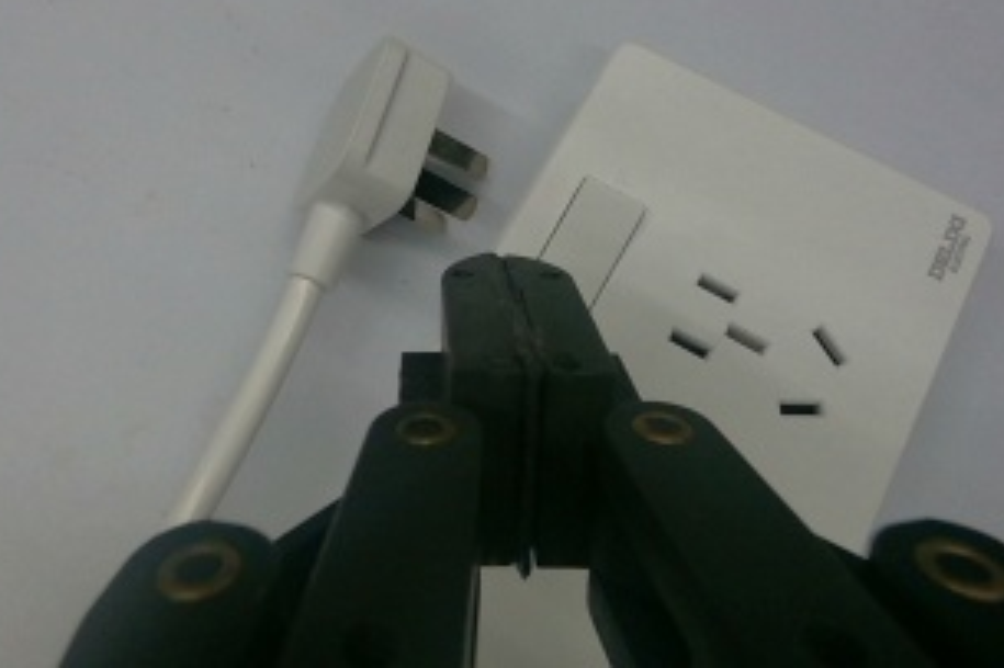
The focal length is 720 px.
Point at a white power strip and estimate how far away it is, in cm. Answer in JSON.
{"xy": [768, 264], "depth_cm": 14.0}
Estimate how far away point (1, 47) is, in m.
0.190
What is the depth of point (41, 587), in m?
0.153
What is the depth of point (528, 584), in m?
0.120
